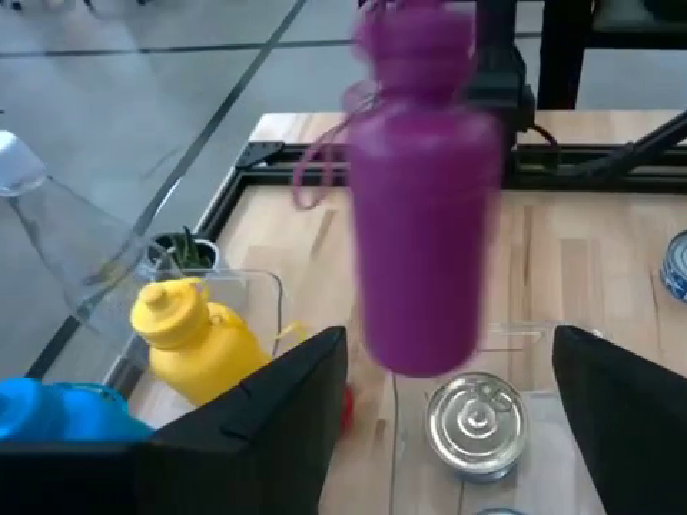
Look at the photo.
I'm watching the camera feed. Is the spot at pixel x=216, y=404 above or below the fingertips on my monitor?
In the picture, the spot at pixel x=216, y=404 is below the fingertips.
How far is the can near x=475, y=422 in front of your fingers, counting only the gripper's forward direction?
Roughly 21.8 cm ahead of the tips.
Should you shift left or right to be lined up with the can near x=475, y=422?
Right, as far as I can tell.
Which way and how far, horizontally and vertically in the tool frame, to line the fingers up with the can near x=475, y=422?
It's 4.2 cm right and 20.0 cm down in the gripper's frame.
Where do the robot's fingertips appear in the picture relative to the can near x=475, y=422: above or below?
In the picture, the robot's fingertips are above the can near x=475, y=422.
